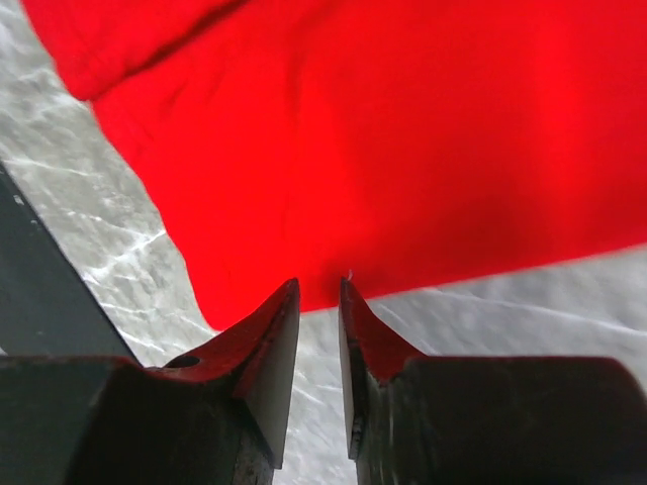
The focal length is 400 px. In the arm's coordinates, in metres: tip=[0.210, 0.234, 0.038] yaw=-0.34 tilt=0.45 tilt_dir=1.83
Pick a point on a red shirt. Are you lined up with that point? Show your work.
Red shirt: pixel (384, 141)
Spot straight below the gripper: (332, 260)
Offset right in the picture ~ 0.019 m
Offset up in the picture ~ 0.051 m
Picture right, in the arm's axes = (cos(yaw), sin(yaw)) = (cos(-0.34), sin(-0.34)) = (0.943, -0.333)
Picture up, in the arm's axes = (-sin(yaw), cos(yaw)) = (0.333, 0.943)
Move = offset right * picture right + offset up * picture up = 0.019 * (0.943, -0.333) + 0.051 * (0.333, 0.943) = (0.035, 0.042) m
Target = tip + move = (0.210, 0.234) + (0.035, 0.042) = (0.245, 0.276) m
Distance to move = sqrt(0.035**2 + 0.042**2) = 0.055 m
Lined up (within 0.02 m)? 0.055 >= 0.02, so no
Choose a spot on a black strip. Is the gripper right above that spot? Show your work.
Black strip: pixel (45, 293)
Spot straight below the gripper: (332, 260)
Offset right in the picture ~ -0.185 m
Offset up in the picture ~ -0.058 m
Picture right, in the arm's axes = (cos(yaw), sin(yaw)) = (cos(-0.34), sin(-0.34)) = (0.943, -0.333)
Picture up, in the arm's axes = (-sin(yaw), cos(yaw)) = (0.333, 0.943)
Move = offset right * picture right + offset up * picture up = -0.185 * (0.943, -0.333) + (-0.058) * (0.333, 0.943) = (-0.194, 0.007) m
Target = tip + move = (0.210, 0.234) + (-0.194, 0.007) = (0.016, 0.241) m
Distance to move = sqrt((-0.194)**2 + 0.007**2) = 0.194 m
Lined up (within 0.02 m)? 0.194 >= 0.02, so no
